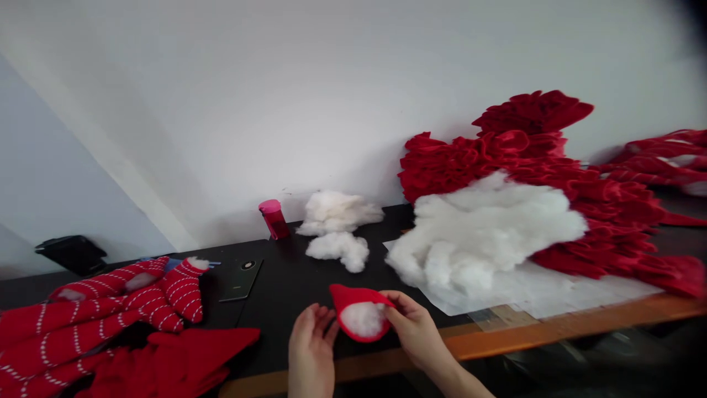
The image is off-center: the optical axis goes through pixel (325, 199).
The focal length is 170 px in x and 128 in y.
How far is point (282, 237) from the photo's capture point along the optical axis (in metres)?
0.680

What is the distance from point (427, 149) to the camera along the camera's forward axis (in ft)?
1.842

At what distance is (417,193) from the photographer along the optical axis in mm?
626

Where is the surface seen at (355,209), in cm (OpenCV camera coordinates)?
(11.0, 4.7, 63.2)

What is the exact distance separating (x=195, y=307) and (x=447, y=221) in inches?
24.66

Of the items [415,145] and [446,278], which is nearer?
[446,278]

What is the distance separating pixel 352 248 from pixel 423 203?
262 mm

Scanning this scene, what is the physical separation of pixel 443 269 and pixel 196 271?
62.0 cm

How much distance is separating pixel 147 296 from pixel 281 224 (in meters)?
0.403

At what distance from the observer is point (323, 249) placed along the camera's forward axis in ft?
1.620

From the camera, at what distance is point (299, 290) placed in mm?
605

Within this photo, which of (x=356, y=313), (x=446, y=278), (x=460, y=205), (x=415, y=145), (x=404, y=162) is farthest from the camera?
(x=404, y=162)

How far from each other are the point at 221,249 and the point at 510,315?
0.796 m

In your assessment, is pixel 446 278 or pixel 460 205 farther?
pixel 460 205

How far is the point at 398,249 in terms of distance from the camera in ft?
1.422

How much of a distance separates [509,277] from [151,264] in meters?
0.918

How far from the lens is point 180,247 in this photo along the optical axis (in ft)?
2.352

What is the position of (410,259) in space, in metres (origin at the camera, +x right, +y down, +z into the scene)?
(0.194, 0.179, 0.395)

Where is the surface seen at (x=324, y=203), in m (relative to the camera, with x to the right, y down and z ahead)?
(-0.001, 0.014, 0.578)

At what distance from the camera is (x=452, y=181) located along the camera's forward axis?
474 mm

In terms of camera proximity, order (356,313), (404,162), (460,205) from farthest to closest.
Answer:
(404,162)
(460,205)
(356,313)

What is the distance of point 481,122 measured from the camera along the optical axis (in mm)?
554

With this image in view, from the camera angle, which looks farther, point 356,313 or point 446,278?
point 446,278
